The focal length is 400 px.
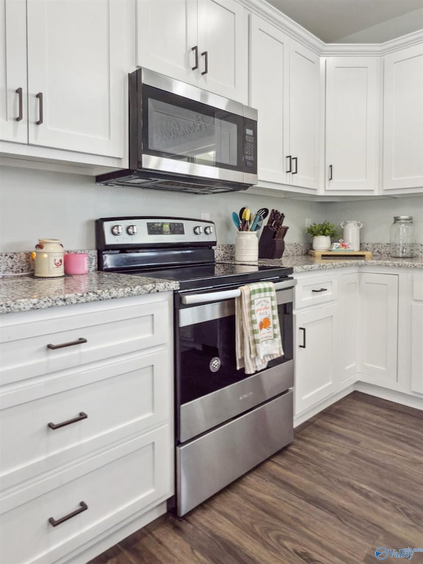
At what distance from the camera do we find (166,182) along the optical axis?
6.24 feet

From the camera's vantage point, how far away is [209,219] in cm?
241

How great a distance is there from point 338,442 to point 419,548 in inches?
27.8

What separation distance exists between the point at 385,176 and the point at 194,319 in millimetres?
2019

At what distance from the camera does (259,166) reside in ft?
7.50

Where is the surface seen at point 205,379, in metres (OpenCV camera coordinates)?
(-0.02, 0.38, 1.55)

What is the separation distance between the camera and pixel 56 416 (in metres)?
1.14

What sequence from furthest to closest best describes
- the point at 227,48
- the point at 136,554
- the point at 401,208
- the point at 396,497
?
1. the point at 401,208
2. the point at 227,48
3. the point at 396,497
4. the point at 136,554

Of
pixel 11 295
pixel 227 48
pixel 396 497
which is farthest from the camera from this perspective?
pixel 227 48

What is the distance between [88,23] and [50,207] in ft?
2.36

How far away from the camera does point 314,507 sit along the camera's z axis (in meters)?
1.55

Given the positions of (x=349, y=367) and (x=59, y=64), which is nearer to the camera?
(x=59, y=64)

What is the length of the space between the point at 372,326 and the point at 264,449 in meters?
1.21

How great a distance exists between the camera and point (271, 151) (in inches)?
93.2

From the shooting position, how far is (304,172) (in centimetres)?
265

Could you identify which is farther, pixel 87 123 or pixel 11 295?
pixel 87 123

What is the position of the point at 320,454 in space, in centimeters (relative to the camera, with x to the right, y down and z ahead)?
(52, 83, 193)

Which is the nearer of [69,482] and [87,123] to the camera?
[69,482]

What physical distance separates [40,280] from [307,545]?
133cm

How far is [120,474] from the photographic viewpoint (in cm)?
132

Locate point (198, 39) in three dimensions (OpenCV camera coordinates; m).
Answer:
(-0.06, -1.13, 1.87)

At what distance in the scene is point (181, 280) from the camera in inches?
58.6

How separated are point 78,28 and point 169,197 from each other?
2.95 ft
